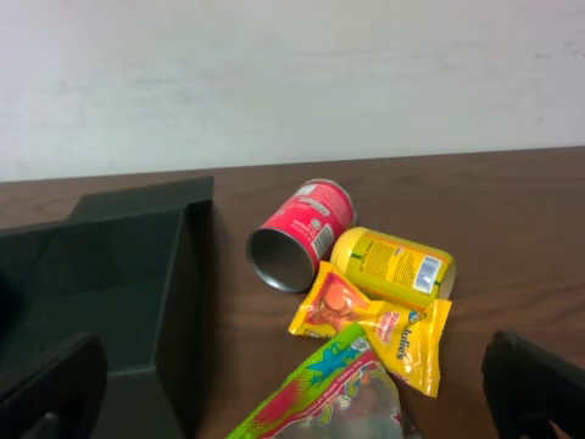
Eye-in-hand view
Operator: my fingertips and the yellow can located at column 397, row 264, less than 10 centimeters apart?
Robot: no
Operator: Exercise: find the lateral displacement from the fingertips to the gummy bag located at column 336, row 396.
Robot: right: 2.8 centimeters
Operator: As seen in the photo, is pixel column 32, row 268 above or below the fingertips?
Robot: above
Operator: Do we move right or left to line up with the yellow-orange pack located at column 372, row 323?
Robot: right
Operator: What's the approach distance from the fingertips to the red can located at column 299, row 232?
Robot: roughly 23.1 centimeters
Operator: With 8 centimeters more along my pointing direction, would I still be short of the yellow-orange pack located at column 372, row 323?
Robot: yes
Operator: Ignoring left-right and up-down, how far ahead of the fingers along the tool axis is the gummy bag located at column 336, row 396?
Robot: roughly 9.6 centimeters
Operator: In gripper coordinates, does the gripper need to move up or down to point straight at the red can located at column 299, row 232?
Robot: down
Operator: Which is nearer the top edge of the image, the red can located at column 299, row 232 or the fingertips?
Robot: the red can located at column 299, row 232
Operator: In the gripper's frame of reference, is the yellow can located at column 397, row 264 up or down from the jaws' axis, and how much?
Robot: down: 8.6 centimeters
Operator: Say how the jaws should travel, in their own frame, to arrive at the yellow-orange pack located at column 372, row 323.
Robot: right: 5.8 centimeters, down: 11.3 centimeters and forward: 15.1 centimeters
